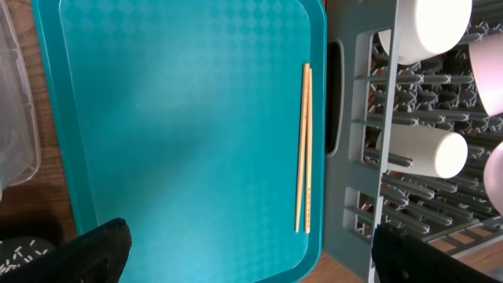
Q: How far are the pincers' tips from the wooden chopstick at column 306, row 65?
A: Around 285 mm
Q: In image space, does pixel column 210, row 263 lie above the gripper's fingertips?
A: No
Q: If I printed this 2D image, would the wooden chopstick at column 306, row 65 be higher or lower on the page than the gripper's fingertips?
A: Higher
